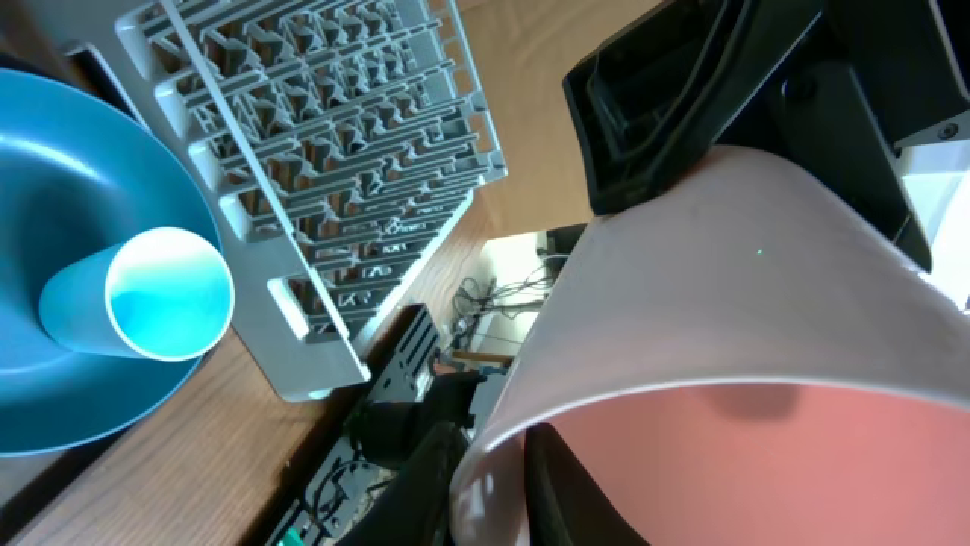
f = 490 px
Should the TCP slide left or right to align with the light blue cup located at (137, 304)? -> Pretty sure it's left.
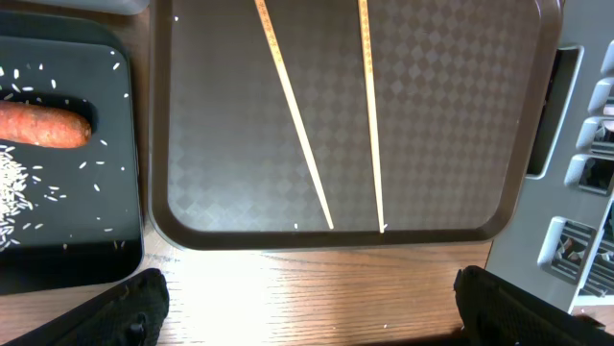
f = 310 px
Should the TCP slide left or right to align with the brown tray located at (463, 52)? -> Pretty sure it's right.
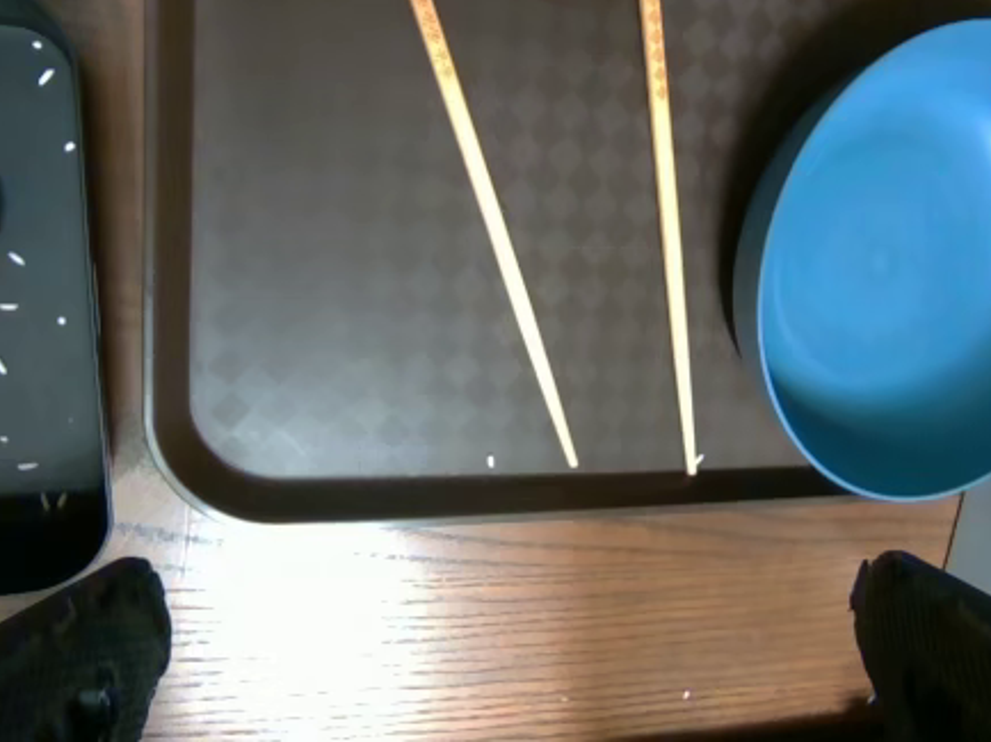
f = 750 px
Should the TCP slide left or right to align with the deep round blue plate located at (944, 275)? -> Pretty sure it's right.
